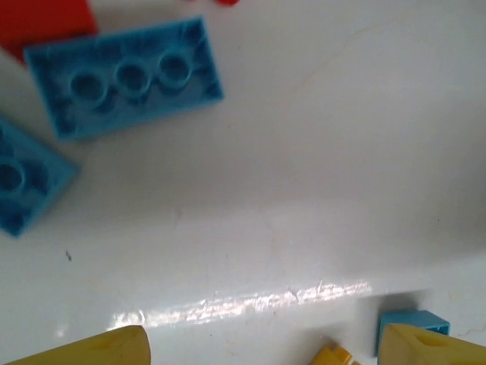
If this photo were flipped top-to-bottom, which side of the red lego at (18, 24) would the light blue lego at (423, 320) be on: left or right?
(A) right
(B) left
A
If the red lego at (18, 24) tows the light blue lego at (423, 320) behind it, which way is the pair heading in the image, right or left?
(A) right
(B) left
B
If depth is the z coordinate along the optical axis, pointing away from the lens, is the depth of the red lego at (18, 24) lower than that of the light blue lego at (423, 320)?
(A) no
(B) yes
B
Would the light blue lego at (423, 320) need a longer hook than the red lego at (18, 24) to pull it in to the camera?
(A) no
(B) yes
B
